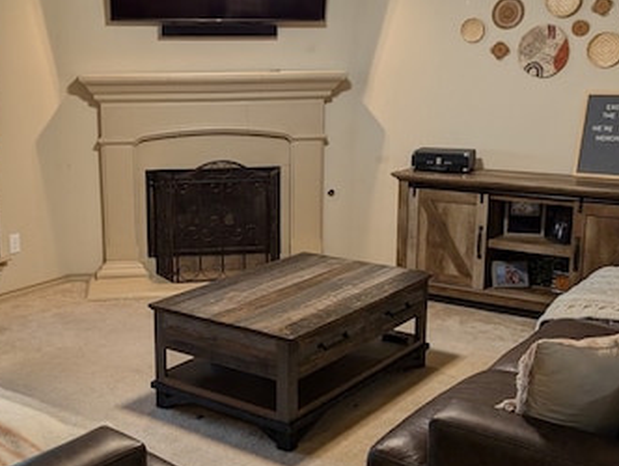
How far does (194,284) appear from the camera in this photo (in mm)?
5429

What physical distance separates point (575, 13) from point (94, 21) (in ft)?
9.70

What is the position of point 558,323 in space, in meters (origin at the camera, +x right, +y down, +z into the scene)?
(0.98, 0.36, 3.39)

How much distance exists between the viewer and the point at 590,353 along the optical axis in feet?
6.69

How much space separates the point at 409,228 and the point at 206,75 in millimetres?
1648

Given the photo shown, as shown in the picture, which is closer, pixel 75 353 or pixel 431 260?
pixel 75 353

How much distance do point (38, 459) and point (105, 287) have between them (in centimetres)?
352

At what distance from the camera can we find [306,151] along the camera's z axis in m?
5.63

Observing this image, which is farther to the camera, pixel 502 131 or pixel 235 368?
pixel 502 131

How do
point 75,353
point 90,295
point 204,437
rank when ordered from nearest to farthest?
point 204,437 → point 75,353 → point 90,295

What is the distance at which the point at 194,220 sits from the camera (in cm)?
552

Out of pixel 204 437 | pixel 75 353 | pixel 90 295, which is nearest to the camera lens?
pixel 204 437

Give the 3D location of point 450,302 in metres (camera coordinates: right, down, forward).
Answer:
(0.85, 0.43, 5.10)

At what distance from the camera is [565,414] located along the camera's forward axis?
2038 mm

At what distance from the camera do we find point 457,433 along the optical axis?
2070mm

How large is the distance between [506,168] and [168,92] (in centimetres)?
222

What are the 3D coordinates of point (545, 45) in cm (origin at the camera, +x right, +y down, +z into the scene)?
(139, -112, 503)

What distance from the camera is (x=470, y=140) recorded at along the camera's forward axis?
5339mm

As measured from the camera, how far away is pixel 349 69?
5.66m

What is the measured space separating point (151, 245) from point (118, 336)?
1.22 metres

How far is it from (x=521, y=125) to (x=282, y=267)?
202 centimetres

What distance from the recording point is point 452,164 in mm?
5105

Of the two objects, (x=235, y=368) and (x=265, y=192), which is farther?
(x=265, y=192)
